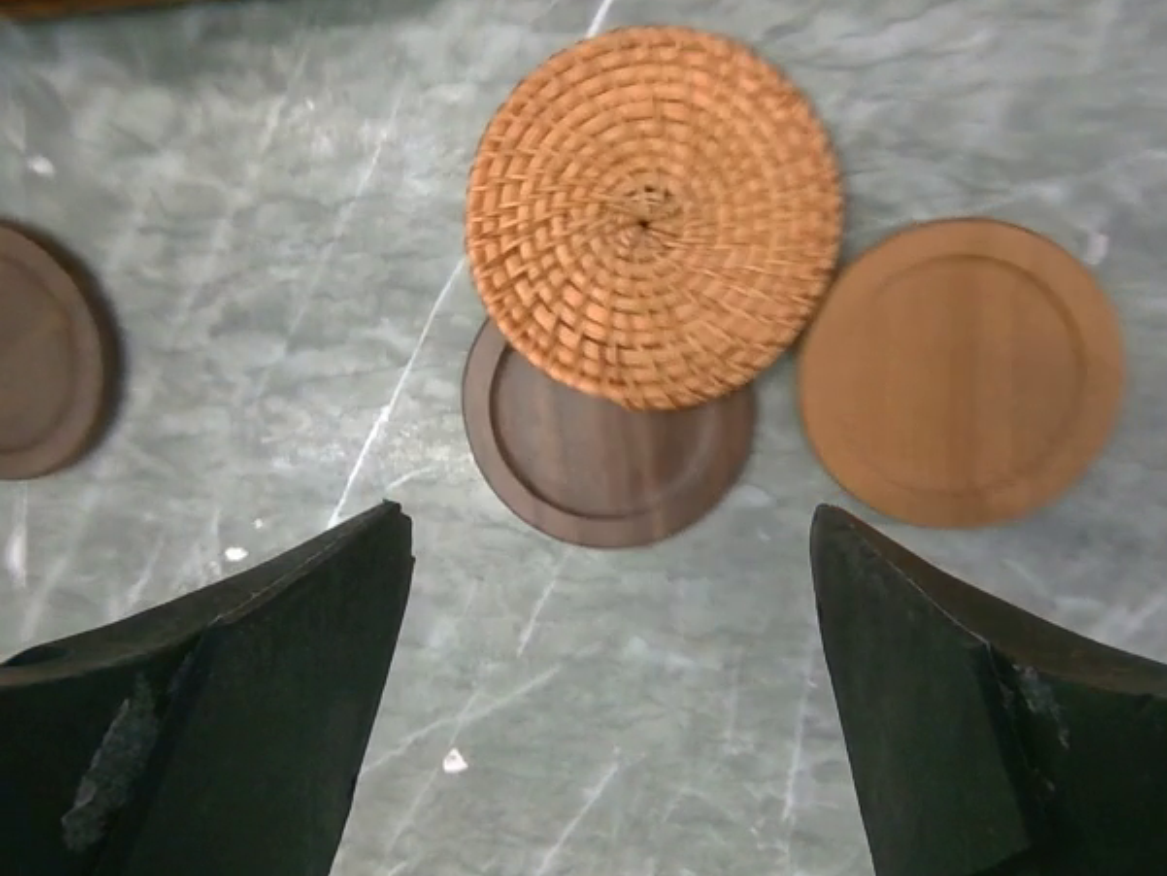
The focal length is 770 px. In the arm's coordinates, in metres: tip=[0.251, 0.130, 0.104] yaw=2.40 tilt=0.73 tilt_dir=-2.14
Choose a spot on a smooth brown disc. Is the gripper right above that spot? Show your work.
Smooth brown disc: pixel (960, 356)
Where the gripper would land: (664, 441)
Error right in the picture ≈ 0.085 m
Error up in the picture ≈ 0.026 m
Picture right, in the arm's axes = (cos(yaw), sin(yaw)) = (cos(2.40), sin(2.40)) = (-0.737, 0.675)
Picture up, in the arm's axes = (-sin(yaw), cos(yaw)) = (-0.675, -0.737)
Move = error right × picture right + error up × picture up = 0.085 × (-0.737, 0.675) + 0.026 × (-0.675, -0.737) = (-0.080, 0.038) m
Target = tip + move = (0.251, 0.130) + (-0.080, 0.038) = (0.171, 0.168) m
Distance to move = √((-0.080)² + 0.038²) = 0.089 m
Lined up (within 0.02 m)? 0.089 ≥ 0.02, so no
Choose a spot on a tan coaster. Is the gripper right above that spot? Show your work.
Tan coaster: pixel (653, 210)
Where the gripper would land: (664, 441)
Error right in the picture ≈ -0.003 m
Error up in the picture ≈ 0.067 m
Picture right, in the arm's axes = (cos(yaw), sin(yaw)) = (cos(2.40), sin(2.40)) = (-0.737, 0.675)
Picture up, in the arm's axes = (-sin(yaw), cos(yaw)) = (-0.675, -0.737)
Move = error right × picture right + error up × picture up = -0.003 × (-0.737, 0.675) + 0.067 × (-0.675, -0.737) = (-0.043, -0.051) m
Target = tip + move = (0.251, 0.130) + (-0.043, -0.051) = (0.208, 0.079) m
Distance to move = √((-0.043)² + (-0.051)²) = 0.067 m
Lined up (within 0.02 m)? 0.067 ≥ 0.02, so no
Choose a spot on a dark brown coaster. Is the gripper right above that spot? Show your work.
Dark brown coaster: pixel (59, 360)
Where the gripper would land: (664, 441)
Error right in the picture ≈ -0.204 m
Error up in the picture ≈ 0.022 m
Picture right, in the arm's axes = (cos(yaw), sin(yaw)) = (cos(2.40), sin(2.40)) = (-0.737, 0.675)
Picture up, in the arm's axes = (-sin(yaw), cos(yaw)) = (-0.675, -0.737)
Move = error right × picture right + error up × picture up = -0.204 × (-0.737, 0.675) + 0.022 × (-0.675, -0.737) = (0.135, -0.154) m
Target = tip + move = (0.251, 0.130) + (0.135, -0.154) = (0.386, -0.024) m
Distance to move = √(0.135² + (-0.154)²) = 0.205 m
Lined up (within 0.02 m)? 0.205 ≥ 0.02, so no
